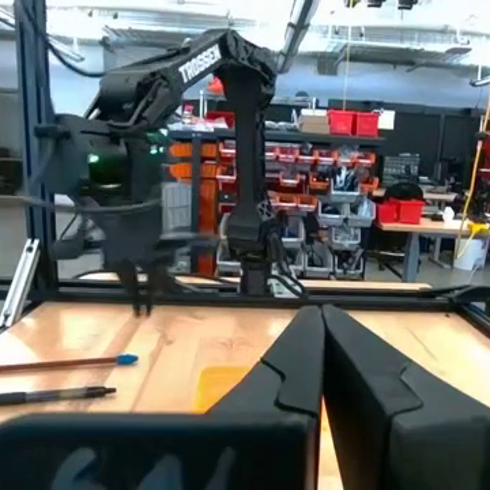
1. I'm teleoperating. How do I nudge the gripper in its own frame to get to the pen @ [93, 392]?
206mm to the left, then 254mm down, then 286mm forward
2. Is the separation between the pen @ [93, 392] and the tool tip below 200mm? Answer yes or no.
no
